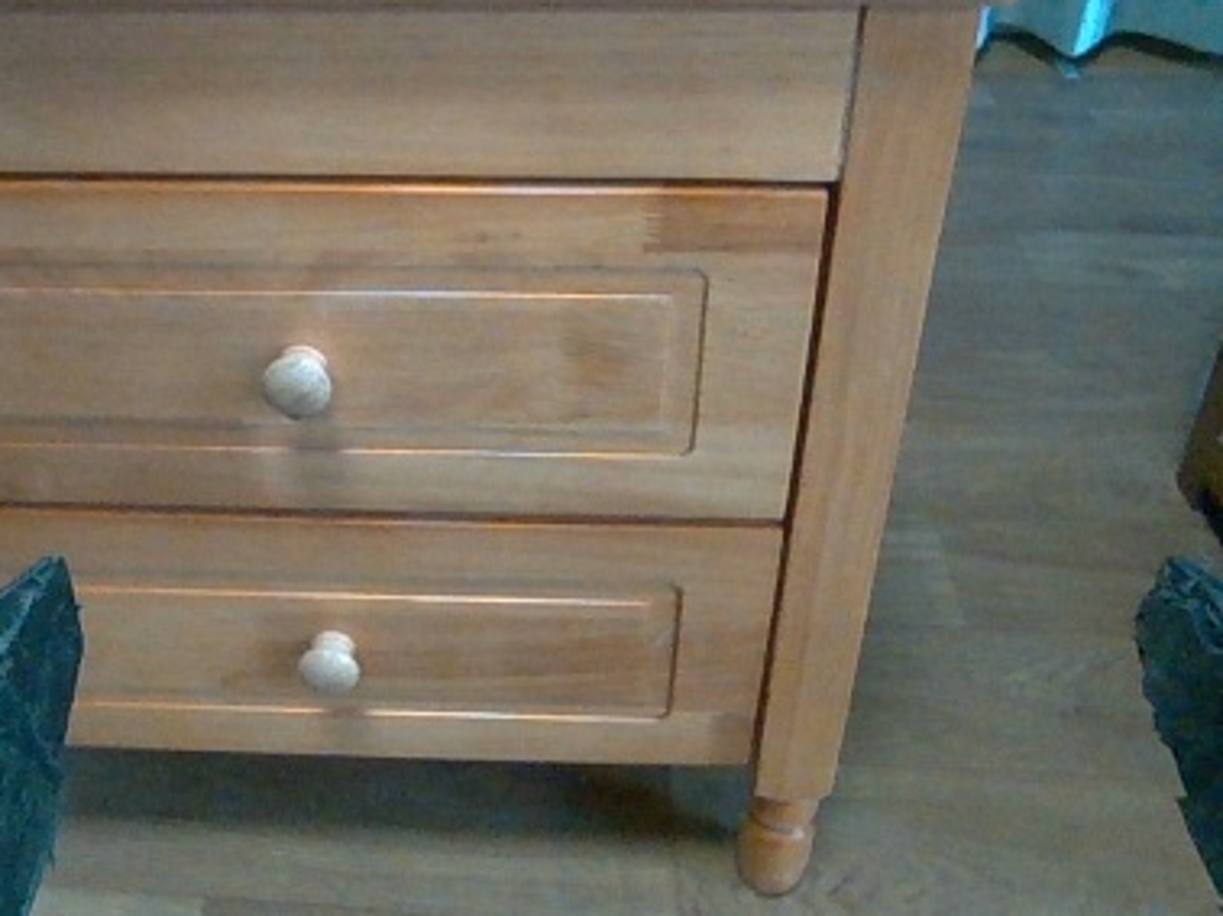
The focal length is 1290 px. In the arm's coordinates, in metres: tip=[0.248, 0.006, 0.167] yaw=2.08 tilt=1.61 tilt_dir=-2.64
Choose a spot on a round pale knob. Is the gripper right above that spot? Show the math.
Round pale knob: at (296, 380)
Where the gripper would land: below the picture
Offset right in the picture ≈ -0.079 m
Offset up in the picture ≈ 0.313 m
Picture right, in the arm's axes = (cos(yaw), sin(yaw)) = (cos(2.08), sin(2.08)) = (-0.487, 0.873)
Picture up, in the arm's axes = (-sin(yaw), cos(yaw)) = (-0.873, -0.487)
Move = offset right · picture right + offset up · picture up = -0.079 · (-0.487, 0.873) + 0.313 · (-0.873, -0.487) = (-0.235, -0.221) m
New position = tip + move = (0.248, 0.006) + (-0.235, -0.221) = (0.013, -0.215) m
Length of the move = √((-0.235)² + (-0.221)²) = 0.323 m
Lined up (within 0.02 m)? 0.323 ≥ 0.02, so no
